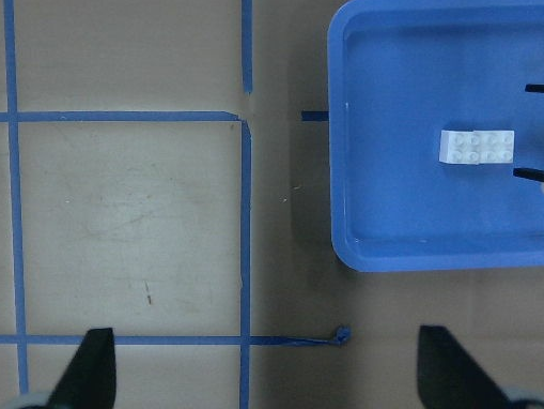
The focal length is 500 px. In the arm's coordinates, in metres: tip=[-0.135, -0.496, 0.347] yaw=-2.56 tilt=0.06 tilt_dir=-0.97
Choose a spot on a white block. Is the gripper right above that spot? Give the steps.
White block: at (464, 147)
Where the gripper would land: (245, 190)
Offset right in the picture ≈ 0.216 m
Offset up in the picture ≈ 0.040 m
Picture right, in the arm's axes = (cos(yaw), sin(yaw)) = (cos(-2.56), sin(-2.56)) = (-0.836, -0.549)
Picture up, in the arm's axes = (-sin(yaw), cos(yaw)) = (0.549, -0.836)
Move = offset right × picture right + offset up × picture up = 0.216 × (-0.836, -0.549) + 0.040 × (0.549, -0.836) = (-0.159, -0.152) m
Goal = tip + move = (-0.135, -0.496) + (-0.159, -0.152) = (-0.294, -0.648) m
Distance to move = √((-0.159)² + (-0.152)²) = 0.220 m
Lined up (within 0.02 m)? 0.220 ≥ 0.02, so no
